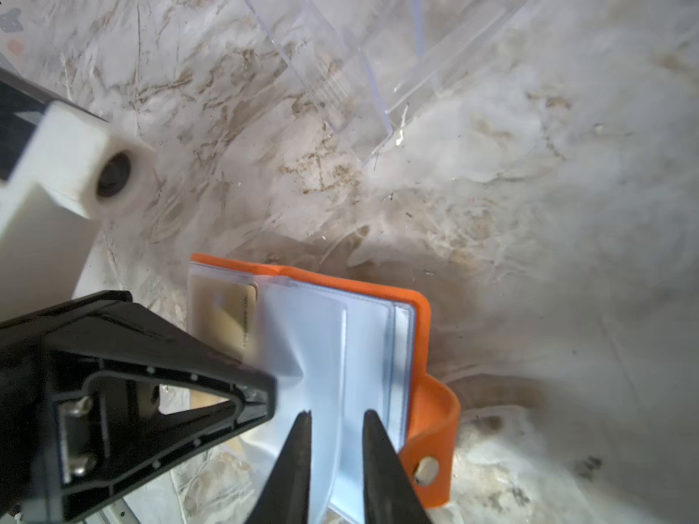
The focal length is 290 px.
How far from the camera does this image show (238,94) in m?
0.195

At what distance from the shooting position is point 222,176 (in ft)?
0.656

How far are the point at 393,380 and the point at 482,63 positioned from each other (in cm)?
12.8

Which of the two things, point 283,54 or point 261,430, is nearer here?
point 261,430

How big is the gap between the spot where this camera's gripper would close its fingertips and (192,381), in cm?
5.9

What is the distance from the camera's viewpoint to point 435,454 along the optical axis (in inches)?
3.62

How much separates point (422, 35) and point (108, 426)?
203mm

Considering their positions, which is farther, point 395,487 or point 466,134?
point 466,134

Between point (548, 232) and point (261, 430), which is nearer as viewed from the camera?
point (548, 232)

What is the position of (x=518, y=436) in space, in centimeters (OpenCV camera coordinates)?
(6.5, 6.3, 11.6)

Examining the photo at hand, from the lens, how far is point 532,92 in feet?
0.386

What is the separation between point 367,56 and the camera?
0.496ft

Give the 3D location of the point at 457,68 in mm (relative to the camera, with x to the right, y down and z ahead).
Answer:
(47, -80, 131)

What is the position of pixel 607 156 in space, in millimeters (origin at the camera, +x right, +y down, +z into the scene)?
(91, -35, 107)

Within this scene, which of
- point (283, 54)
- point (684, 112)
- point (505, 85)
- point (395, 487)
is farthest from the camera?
point (283, 54)

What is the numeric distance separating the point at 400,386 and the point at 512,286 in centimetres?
5.7

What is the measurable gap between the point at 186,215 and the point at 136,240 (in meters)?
0.071

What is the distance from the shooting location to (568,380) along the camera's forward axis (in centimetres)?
11.0

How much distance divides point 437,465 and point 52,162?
0.495 ft

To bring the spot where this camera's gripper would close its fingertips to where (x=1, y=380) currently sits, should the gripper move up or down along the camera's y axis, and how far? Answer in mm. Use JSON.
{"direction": "up", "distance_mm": 17}

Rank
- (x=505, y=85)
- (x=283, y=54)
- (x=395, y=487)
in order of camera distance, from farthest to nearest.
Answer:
(x=283, y=54)
(x=505, y=85)
(x=395, y=487)

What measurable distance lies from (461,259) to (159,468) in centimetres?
14.3

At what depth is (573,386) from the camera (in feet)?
0.358

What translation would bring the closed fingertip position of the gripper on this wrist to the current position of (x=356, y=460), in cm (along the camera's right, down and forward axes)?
(0.7, 2.1, 1.8)

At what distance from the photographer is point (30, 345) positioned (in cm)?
9.0

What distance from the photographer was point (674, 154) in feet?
0.326

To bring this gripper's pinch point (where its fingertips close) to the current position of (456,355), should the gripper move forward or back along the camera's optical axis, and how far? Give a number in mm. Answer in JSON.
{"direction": "forward", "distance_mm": 33}
